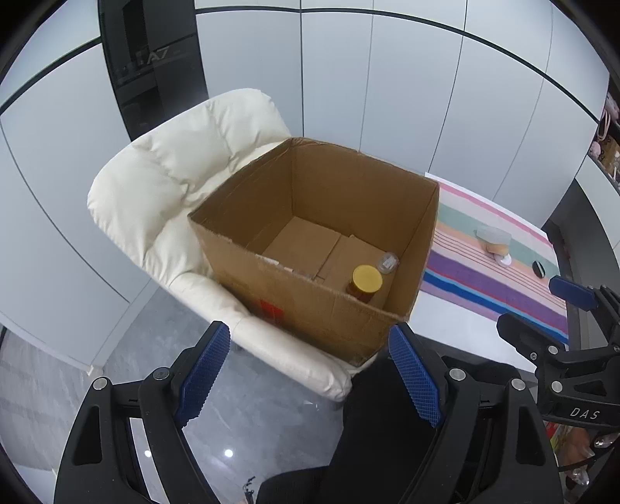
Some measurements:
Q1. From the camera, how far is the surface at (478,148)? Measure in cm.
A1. 95.7 cm

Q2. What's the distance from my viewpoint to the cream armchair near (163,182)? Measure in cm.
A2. 36.7 cm

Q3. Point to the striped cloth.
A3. (496,279)

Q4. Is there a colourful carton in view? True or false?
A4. false

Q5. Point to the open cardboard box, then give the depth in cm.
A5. (271,283), 28.2 cm

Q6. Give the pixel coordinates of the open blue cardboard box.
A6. no open blue cardboard box in view

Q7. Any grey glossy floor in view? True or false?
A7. true

